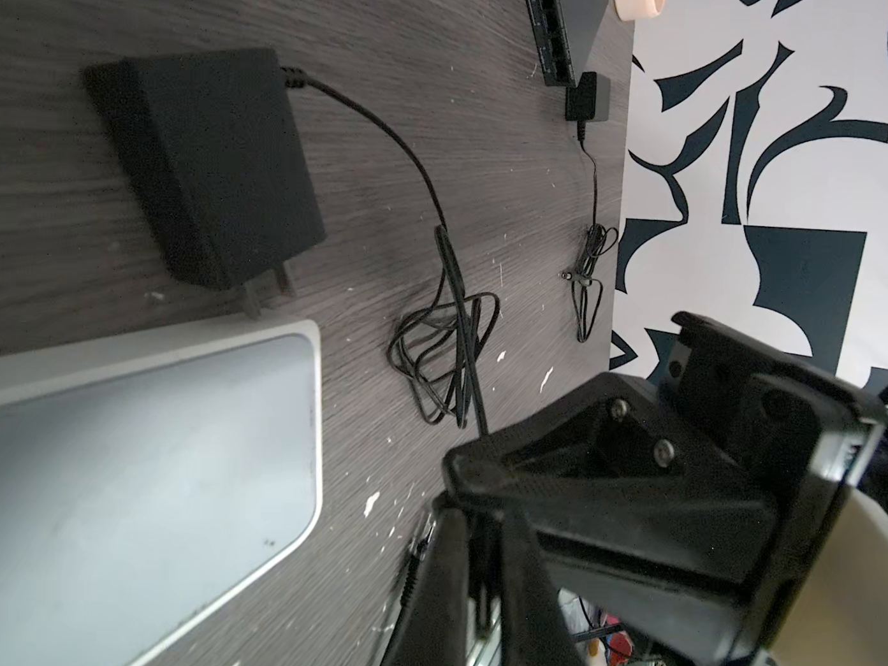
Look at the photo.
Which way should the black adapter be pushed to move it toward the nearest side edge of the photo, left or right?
Left.
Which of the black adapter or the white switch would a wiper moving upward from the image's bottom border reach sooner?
The white switch.
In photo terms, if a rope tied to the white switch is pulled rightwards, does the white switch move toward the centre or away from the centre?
Toward the centre.
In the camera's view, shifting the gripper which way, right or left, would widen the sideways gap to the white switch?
Right.
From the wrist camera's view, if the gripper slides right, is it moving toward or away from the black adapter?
Away from.
